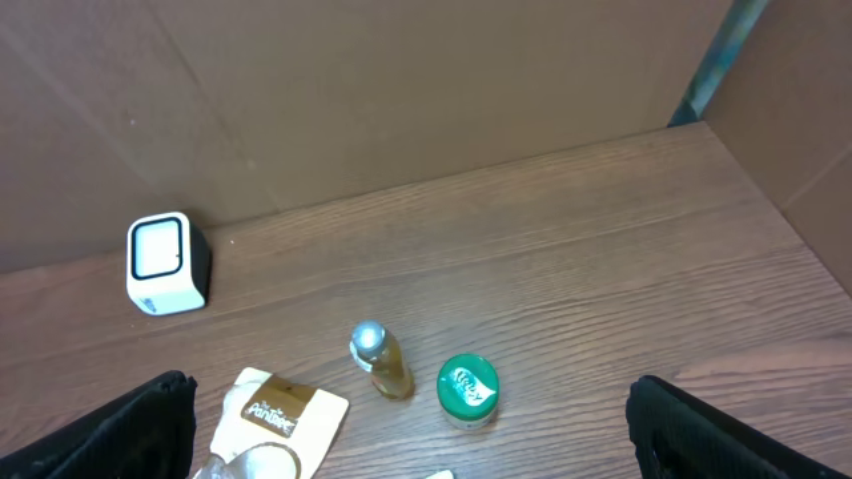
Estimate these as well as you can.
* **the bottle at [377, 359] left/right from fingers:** left 46 millimeters
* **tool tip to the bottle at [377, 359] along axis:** 263 millimeters
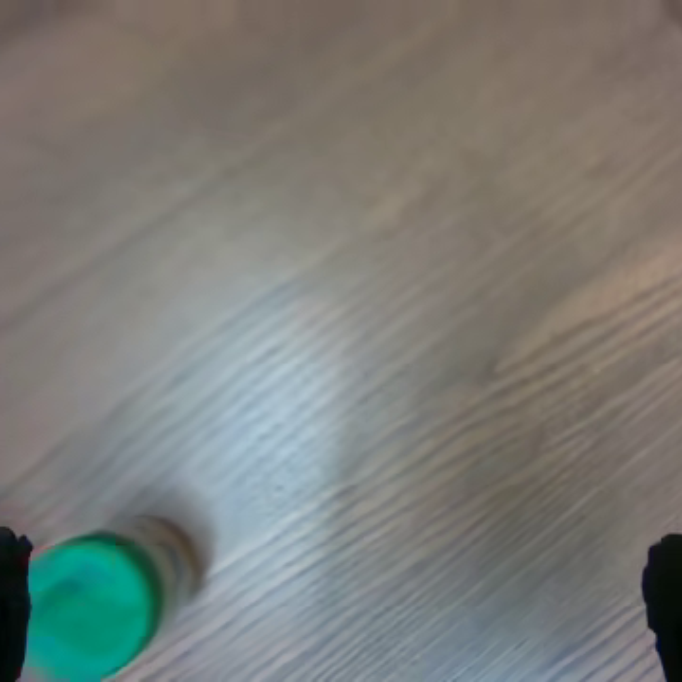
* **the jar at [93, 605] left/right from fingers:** left 124 millimeters
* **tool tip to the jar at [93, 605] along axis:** 138 millimeters
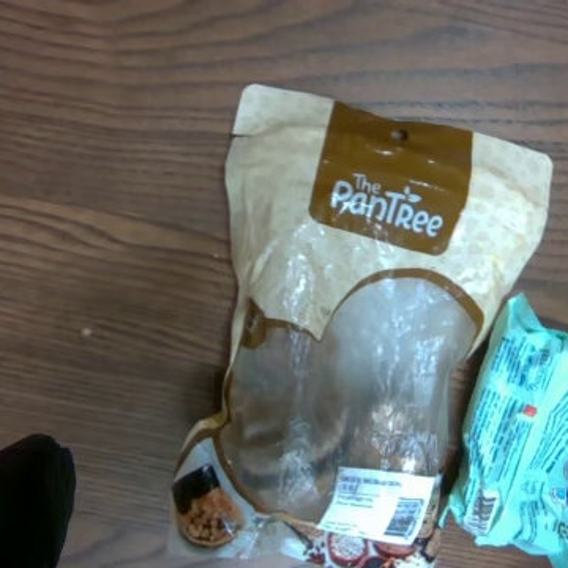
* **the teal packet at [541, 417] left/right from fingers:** right 107 millimeters
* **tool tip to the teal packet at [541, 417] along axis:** 118 millimeters
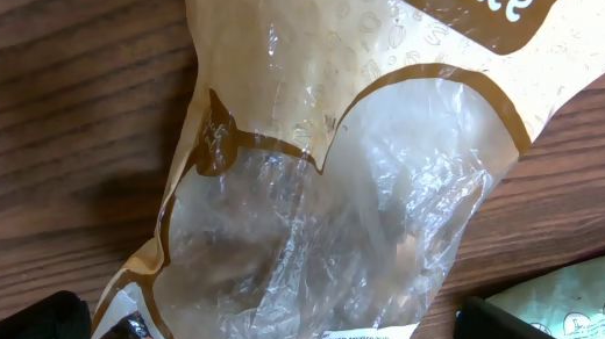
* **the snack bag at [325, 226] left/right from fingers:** right 18 millimeters
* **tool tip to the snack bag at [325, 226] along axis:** 23 millimeters
